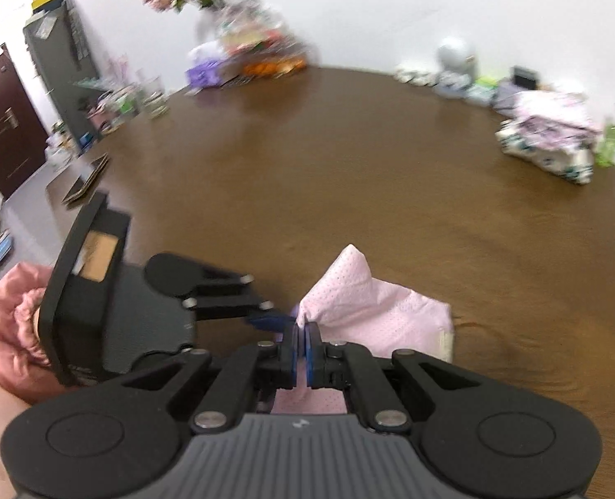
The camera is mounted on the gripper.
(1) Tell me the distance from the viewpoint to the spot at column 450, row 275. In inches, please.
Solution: Maybe 11.0 in.
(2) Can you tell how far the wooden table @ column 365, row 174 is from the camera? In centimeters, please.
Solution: Close to 40.0 cm.
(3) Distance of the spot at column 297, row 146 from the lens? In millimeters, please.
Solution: I'd estimate 475 mm.
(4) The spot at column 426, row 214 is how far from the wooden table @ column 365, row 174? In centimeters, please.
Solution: Estimated: 10.7 cm.
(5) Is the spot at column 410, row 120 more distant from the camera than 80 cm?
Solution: no
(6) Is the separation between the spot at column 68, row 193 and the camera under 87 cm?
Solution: yes
